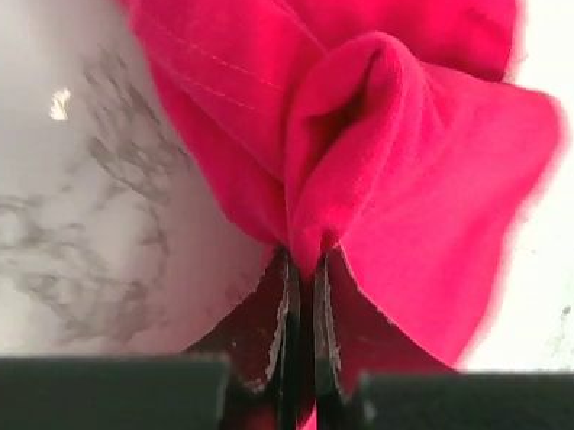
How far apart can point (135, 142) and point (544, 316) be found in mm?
348

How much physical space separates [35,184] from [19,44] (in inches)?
1.46

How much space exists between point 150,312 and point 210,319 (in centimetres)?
2.6

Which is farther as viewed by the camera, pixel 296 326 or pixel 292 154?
pixel 292 154

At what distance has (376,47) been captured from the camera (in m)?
0.132

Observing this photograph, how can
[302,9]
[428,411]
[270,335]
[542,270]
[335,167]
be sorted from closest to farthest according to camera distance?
[428,411]
[270,335]
[335,167]
[302,9]
[542,270]

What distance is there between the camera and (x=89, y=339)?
0.596 feet

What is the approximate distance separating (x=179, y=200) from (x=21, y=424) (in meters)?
0.155

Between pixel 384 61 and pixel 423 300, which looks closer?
pixel 384 61

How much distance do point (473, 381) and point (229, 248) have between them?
0.175m

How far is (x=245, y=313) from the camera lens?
95 mm

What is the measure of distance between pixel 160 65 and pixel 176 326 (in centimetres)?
9.4

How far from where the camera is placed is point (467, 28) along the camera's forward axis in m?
0.202

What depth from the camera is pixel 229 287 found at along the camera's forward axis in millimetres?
211

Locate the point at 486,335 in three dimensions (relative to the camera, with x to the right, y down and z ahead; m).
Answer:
(0.126, 0.076, 0.358)

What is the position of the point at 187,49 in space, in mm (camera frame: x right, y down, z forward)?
(-24, -41, 139)

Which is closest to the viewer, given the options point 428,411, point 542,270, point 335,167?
point 428,411

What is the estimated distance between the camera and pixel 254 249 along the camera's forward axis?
213mm

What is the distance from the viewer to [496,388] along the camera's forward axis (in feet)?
0.108

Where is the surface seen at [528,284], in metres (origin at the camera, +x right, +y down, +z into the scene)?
(0.162, 0.047, 0.377)

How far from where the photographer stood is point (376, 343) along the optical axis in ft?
0.265

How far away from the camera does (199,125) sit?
6.14 inches

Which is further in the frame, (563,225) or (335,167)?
(563,225)
